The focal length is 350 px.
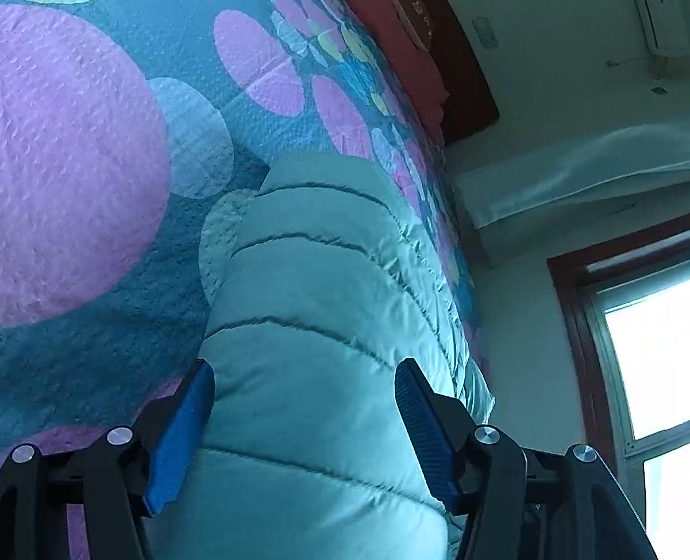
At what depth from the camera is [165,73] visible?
0.17 meters

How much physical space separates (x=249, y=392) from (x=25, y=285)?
0.314ft

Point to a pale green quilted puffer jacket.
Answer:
[323,274]

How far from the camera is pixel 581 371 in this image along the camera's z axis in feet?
2.40

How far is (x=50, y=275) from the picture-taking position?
0.10 meters

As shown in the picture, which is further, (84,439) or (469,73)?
(469,73)

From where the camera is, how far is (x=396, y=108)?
829 millimetres

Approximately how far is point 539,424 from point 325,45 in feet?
2.98

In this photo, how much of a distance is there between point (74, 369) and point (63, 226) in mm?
59

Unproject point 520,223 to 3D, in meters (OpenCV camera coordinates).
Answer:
(0.537, -0.168, 0.978)

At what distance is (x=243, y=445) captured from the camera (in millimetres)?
107

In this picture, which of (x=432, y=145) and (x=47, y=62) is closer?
(x=47, y=62)

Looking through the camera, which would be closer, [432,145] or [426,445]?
[426,445]

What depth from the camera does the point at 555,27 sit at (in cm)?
123.1

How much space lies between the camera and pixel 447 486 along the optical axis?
0.07m

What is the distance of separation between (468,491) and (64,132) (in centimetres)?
19.5

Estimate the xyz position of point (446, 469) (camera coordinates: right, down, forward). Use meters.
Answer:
(0.026, 0.046, 0.076)

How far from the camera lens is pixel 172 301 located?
15.7cm

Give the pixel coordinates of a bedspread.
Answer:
(7, 159)
